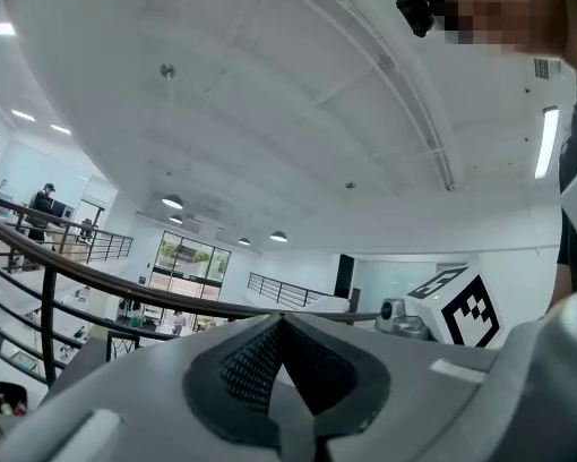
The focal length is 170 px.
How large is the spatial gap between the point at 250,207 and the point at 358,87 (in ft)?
15.762

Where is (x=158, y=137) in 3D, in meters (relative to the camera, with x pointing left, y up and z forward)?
(3.039, 2.233, 3.137)

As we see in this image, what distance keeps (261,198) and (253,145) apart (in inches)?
88.53

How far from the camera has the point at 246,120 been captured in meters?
2.680

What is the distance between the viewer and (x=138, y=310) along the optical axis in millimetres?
4916

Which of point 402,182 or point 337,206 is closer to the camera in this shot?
point 402,182

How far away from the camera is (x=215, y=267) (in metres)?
6.706

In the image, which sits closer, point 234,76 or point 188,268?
point 234,76

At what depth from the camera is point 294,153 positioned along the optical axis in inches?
130.84

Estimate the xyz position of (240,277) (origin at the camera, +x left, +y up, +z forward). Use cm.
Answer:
(200.9, -197.8, 685.4)

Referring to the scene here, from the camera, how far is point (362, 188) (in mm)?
3961

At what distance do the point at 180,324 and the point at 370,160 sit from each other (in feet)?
25.360

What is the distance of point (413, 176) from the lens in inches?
118.38

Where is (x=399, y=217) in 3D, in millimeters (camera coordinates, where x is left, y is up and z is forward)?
(-2579, 303, 3583)

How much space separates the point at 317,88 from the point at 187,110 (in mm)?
2341

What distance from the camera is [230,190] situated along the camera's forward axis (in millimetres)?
5247

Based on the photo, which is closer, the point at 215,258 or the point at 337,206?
the point at 337,206

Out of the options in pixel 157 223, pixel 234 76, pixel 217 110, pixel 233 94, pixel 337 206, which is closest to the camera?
pixel 234 76

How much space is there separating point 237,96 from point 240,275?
6257mm

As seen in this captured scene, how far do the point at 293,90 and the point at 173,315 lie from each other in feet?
25.877

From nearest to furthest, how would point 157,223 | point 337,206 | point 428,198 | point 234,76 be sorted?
point 234,76 < point 428,198 < point 337,206 < point 157,223

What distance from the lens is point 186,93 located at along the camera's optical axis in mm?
2108

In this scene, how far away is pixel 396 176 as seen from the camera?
3.190 m
